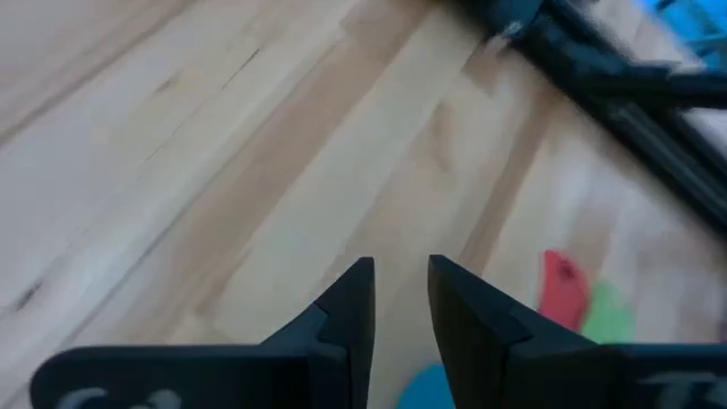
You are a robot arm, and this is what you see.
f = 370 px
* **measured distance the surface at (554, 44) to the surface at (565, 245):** 16.5cm
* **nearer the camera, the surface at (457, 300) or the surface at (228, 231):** the surface at (457, 300)
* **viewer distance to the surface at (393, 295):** 21.8cm
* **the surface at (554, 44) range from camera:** 30.1cm
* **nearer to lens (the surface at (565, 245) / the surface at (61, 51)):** the surface at (61, 51)
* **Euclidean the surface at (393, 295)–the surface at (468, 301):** 14.7cm
